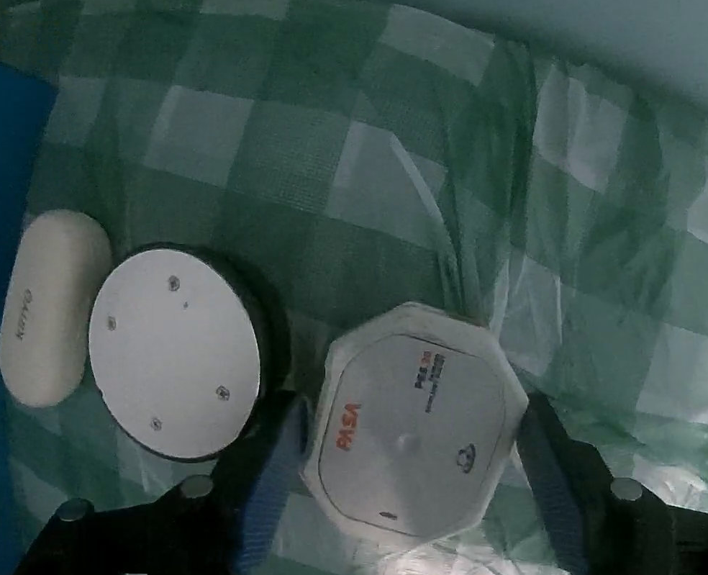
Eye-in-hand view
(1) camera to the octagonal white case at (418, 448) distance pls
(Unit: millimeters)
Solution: It's about 107 millimeters away.
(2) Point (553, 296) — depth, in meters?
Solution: Roughly 0.119 meters from the viewpoint.
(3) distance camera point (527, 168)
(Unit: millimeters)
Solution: It's roughly 118 millimeters from the lens.
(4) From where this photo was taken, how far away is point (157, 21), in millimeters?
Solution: Roughly 136 millimeters from the viewpoint.
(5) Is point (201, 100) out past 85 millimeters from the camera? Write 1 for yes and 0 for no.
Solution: 1
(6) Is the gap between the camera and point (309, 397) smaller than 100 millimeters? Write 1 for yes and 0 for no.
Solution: 0
